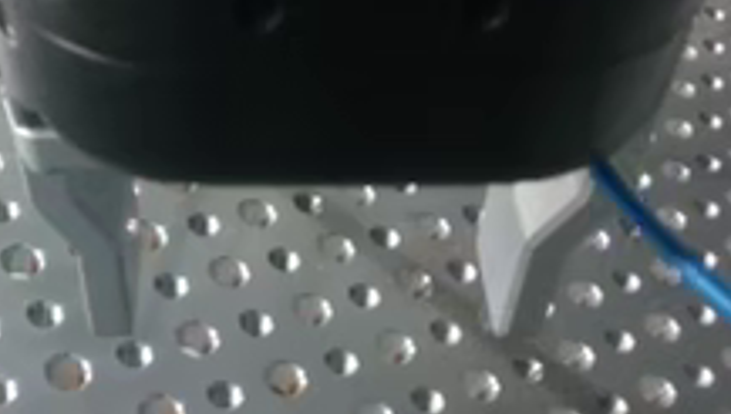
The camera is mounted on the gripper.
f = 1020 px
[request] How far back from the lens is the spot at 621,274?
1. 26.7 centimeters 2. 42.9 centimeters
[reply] 1
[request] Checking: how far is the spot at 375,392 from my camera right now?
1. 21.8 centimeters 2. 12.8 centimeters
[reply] 1
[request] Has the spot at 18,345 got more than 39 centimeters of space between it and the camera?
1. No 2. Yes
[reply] 1
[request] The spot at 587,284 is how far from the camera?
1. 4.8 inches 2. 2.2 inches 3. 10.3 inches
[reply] 3
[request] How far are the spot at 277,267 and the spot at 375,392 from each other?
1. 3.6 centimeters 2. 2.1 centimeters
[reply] 1
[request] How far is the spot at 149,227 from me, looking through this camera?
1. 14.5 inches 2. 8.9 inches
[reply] 2
